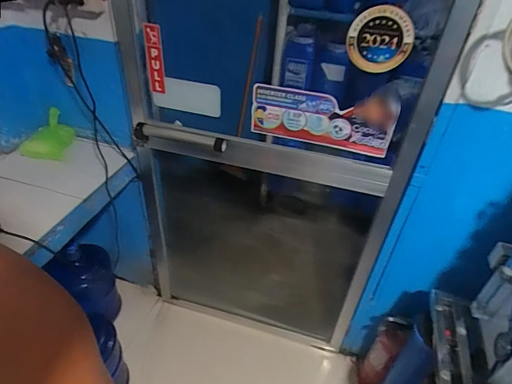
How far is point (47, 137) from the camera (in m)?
1.24
